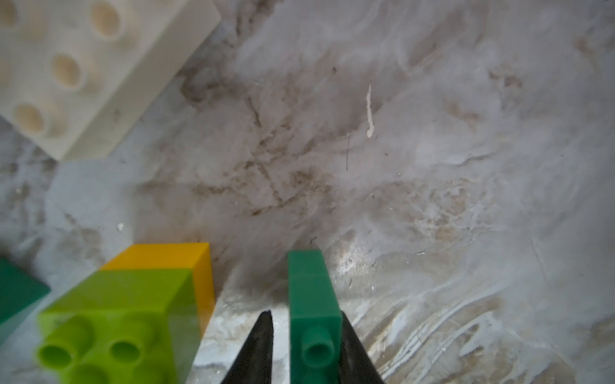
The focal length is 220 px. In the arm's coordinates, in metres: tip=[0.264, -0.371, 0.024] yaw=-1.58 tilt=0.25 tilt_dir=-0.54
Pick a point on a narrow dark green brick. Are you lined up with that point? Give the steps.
Narrow dark green brick: at (315, 307)
Spot straight below the gripper: (301, 303)
Error right in the image ≈ 0.000 m
Error up in the image ≈ 0.027 m
Image right, in the arm's axes = (cos(yaw), sin(yaw)) = (cos(-1.58), sin(-1.58)) = (-0.009, -1.000)
Image up, in the arm's axes = (-sin(yaw), cos(yaw)) = (1.000, -0.009)
Move = error right × image right + error up × image up = 0.000 × (-0.009, -1.000) + 0.027 × (1.000, -0.009) = (0.027, 0.000) m
Goal = tip + move = (0.264, -0.371) + (0.027, 0.000) = (0.291, -0.371) m
Distance to move = √(0.027² + 0.000²) = 0.027 m
Lined up (within 0.02 m)? 0.027 ≥ 0.02, so no
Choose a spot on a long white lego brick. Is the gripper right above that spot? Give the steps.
Long white lego brick: at (90, 56)
Spot straight below the gripper: (301, 303)
Error right in the image ≈ -0.058 m
Error up in the image ≈ 0.093 m
Image right, in the arm's axes = (cos(yaw), sin(yaw)) = (cos(-1.58), sin(-1.58)) = (-0.009, -1.000)
Image up, in the arm's axes = (-sin(yaw), cos(yaw)) = (1.000, -0.009)
Move = error right × image right + error up × image up = -0.058 × (-0.009, -1.000) + 0.093 × (1.000, -0.009) = (0.094, 0.057) m
Goal = tip + move = (0.264, -0.371) + (0.094, 0.057) = (0.358, -0.314) m
Distance to move = √(0.094² + 0.057²) = 0.110 m
Lined up (within 0.02 m)? 0.110 ≥ 0.02, so no
